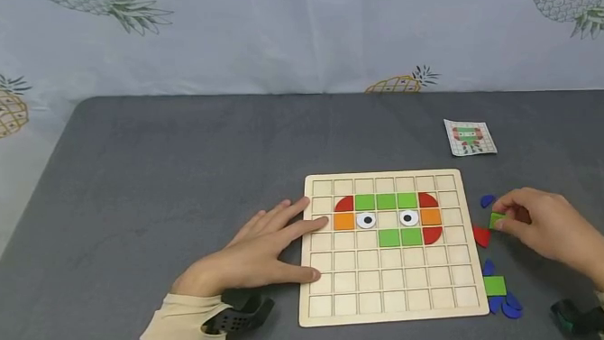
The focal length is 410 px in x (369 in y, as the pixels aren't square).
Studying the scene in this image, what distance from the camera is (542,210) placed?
0.418m

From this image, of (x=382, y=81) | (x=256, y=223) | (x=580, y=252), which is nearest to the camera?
(x=580, y=252)

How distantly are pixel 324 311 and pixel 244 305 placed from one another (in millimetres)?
93

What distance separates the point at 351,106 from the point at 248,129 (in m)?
0.166

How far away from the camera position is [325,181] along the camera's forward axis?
59.9 cm

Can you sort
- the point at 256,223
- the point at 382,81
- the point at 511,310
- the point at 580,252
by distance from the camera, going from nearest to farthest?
the point at 580,252 < the point at 511,310 < the point at 256,223 < the point at 382,81

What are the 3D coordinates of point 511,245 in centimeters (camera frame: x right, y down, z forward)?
(27.4, 11.3, 50.8)

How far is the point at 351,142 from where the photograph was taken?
632 mm

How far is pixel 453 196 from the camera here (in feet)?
1.823

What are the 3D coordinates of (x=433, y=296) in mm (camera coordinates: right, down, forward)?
(156, 170, 484)

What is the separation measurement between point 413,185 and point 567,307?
253mm

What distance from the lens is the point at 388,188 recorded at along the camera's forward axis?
22.68 inches

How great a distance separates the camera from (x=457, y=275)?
494 millimetres

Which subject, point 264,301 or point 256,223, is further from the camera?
point 256,223

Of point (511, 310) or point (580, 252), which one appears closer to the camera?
point (580, 252)

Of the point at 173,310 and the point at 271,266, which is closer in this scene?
the point at 173,310

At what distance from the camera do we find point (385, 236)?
21.10 inches

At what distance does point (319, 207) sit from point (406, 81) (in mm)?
277

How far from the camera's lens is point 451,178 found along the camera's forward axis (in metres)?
0.573

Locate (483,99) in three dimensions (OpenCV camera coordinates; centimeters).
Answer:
(30.5, -13.4, 65.8)

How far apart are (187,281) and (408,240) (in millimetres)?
261

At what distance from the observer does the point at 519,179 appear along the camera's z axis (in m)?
0.557

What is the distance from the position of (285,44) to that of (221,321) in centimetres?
39.8
